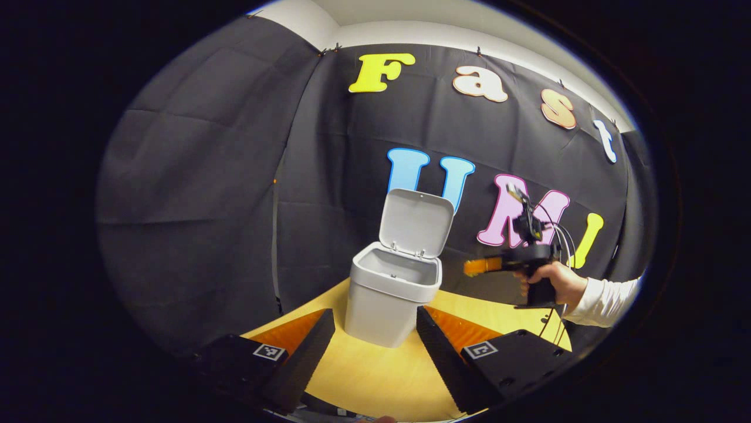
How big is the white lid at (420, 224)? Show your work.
True span ≈ 19.4 cm
Opposite edges: (383, 215), (449, 231)
Span in the image = √((449 - 383)² + (231 - 215)²) = 68 px
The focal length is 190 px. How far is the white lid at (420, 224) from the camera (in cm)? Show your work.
Depth = focal length × true span / span in the image = 190 × 19.4 / 68 = 54.2 cm
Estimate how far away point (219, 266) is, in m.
0.54
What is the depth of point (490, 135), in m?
0.55
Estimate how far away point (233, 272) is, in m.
0.61
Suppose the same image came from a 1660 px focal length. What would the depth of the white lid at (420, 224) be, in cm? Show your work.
Depth = focal length × true span / span in the image = 1660 × 19.4 / 68 = 473.6 cm
